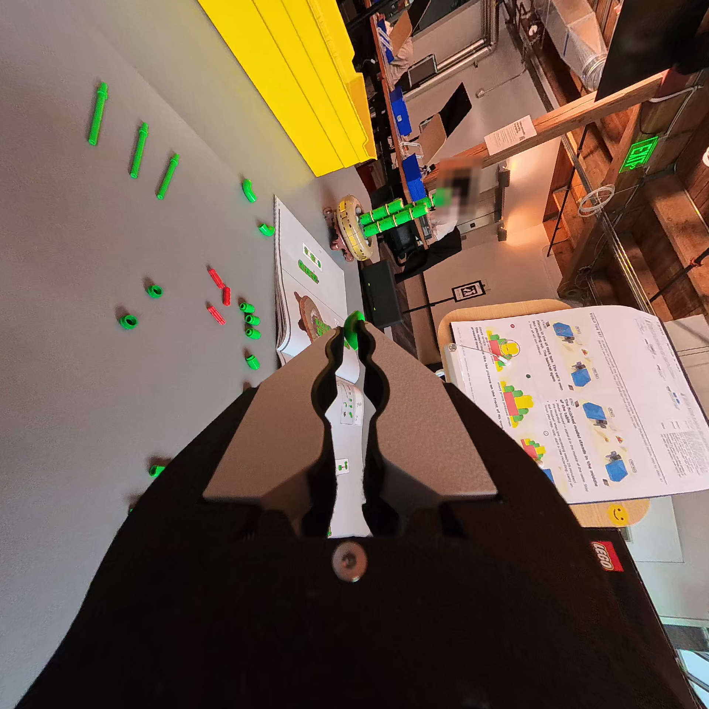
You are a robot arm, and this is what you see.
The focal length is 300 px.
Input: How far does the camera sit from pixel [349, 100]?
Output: Approx. 0.377 m
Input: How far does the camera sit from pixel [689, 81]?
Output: Approx. 2.584 m
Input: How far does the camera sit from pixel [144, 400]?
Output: Approx. 0.164 m
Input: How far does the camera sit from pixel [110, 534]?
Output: Approx. 0.137 m
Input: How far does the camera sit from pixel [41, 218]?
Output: Approx. 0.140 m
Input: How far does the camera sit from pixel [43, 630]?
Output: Approx. 0.111 m
